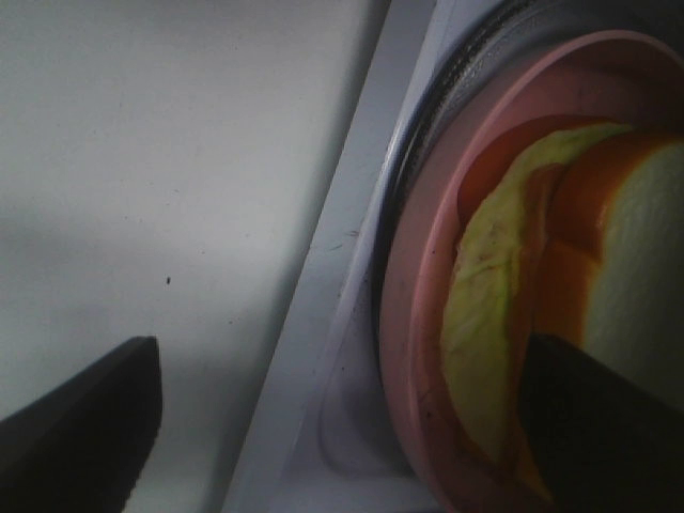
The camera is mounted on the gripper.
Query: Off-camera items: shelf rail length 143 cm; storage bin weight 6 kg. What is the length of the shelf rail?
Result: 143 cm
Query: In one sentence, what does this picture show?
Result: A close-up wrist-camera view shows a pink round dish holding what look like food items, including a bread-like slice and something yellow-green, beside a pale flat surface.
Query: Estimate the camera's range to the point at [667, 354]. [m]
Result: 0.221
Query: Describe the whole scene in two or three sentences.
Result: A pale, speckled flat surface fills the left side, bordered by a raised grey edge that runs diagonally. On the right, a pink round dish holds a bread-like slice, something crinkled and yellow-green, and some orange-red pieces. Dark, blurry gripper fingers show at the lower left and lower right.
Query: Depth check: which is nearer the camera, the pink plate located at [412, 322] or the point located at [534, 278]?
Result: pink plate
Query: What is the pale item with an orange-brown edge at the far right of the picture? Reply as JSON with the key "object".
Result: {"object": "bread-like slice"}
